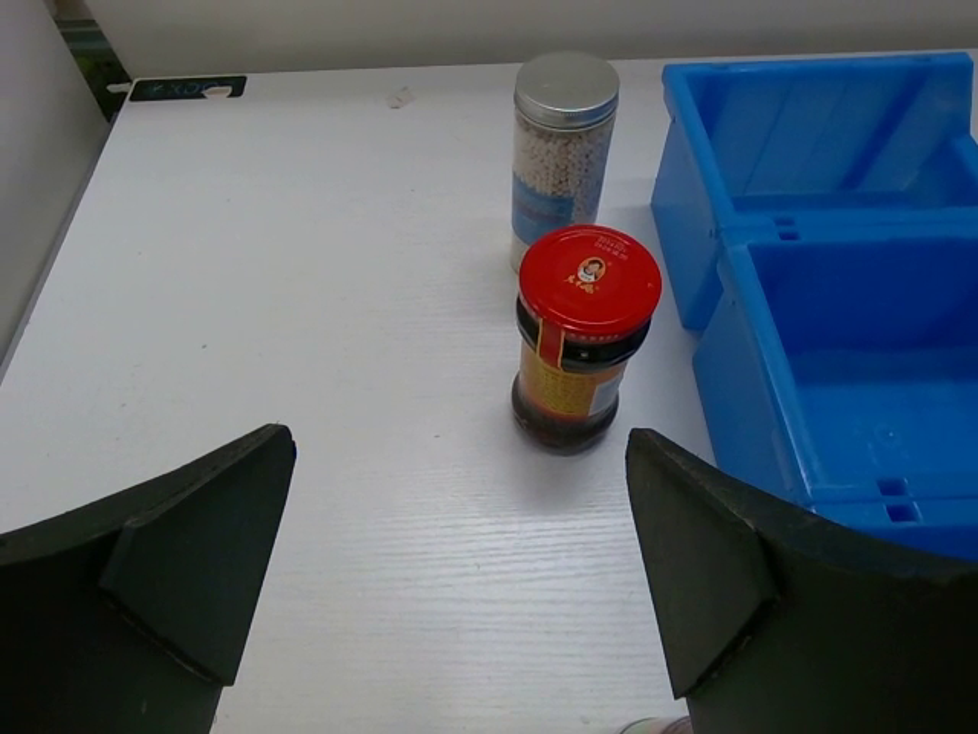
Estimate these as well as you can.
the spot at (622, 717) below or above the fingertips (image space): Below.
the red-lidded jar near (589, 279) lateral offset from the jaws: Right: 2.2 inches.
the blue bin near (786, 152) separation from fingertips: 16.7 inches.
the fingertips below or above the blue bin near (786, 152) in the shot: Below.
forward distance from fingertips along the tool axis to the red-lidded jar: 5.0 inches.
